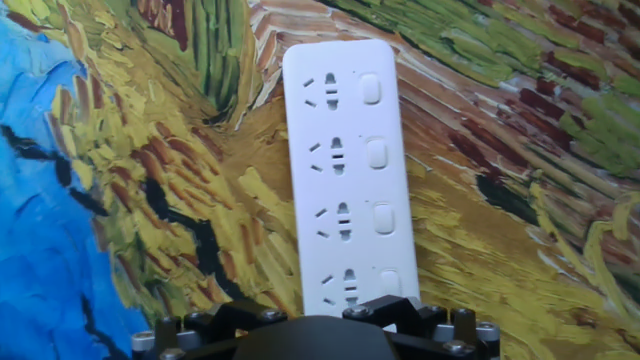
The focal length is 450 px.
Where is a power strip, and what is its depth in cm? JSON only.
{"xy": [356, 249], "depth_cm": 28.3}
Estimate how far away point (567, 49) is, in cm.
33.2
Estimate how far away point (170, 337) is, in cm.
13.1
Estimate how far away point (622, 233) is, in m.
0.328
